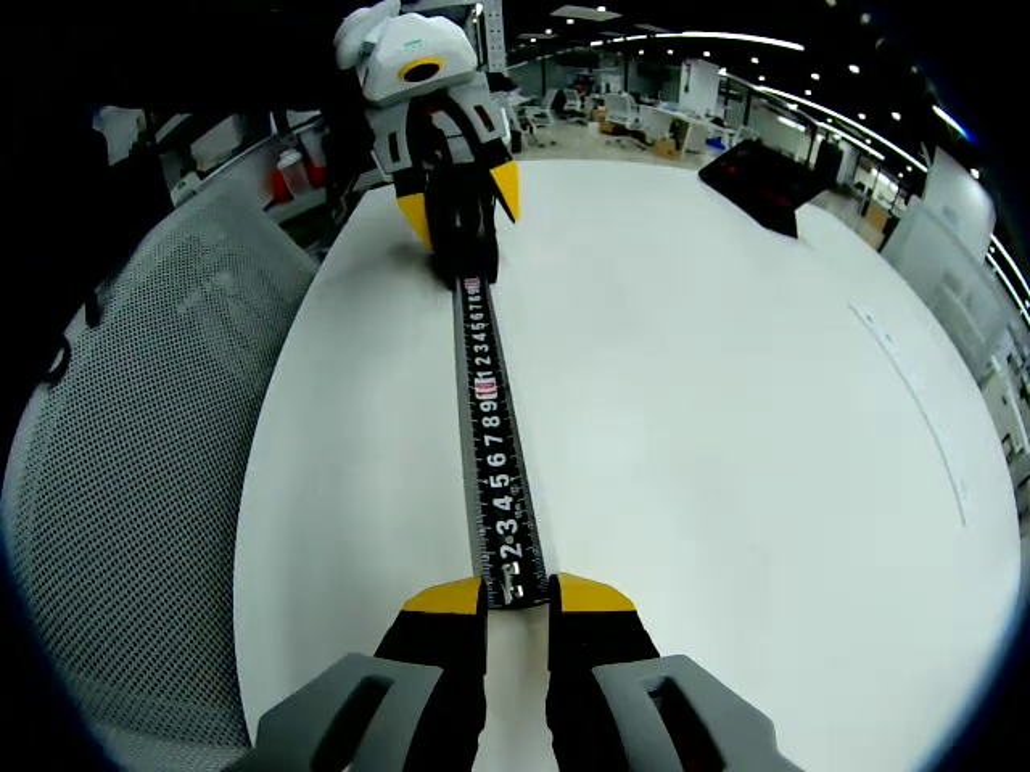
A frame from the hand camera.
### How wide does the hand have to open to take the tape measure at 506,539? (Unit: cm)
I'd estimate 2.5 centimetres.

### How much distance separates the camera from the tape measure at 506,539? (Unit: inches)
The camera is 4.9 inches from the tape measure at 506,539.

